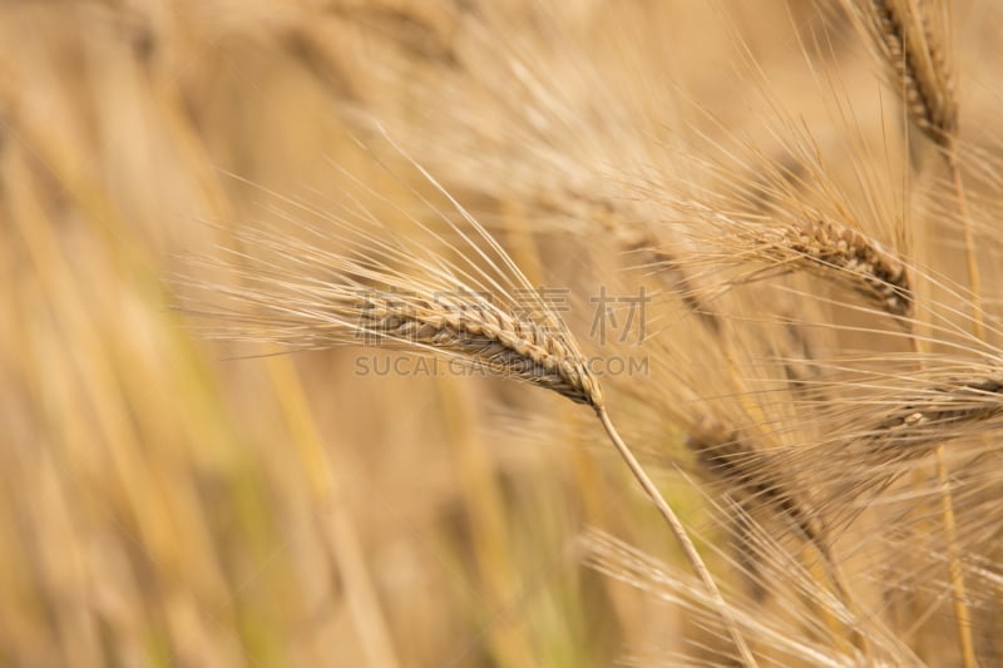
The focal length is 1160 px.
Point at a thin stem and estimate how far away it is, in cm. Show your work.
Position in the image: (678, 537)
Edges: (601, 406), (756, 664)
Size in the image = √((756 - 601)² + (664 - 406)²) = 301 px
Physical size ≈ 9.0 cm
Distance = focal length × physical size / size in the image = 1160 × 9.0 / 301 = 34.7 cm
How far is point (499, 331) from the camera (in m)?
0.355
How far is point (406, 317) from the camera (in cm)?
35.1
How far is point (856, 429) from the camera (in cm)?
35.9
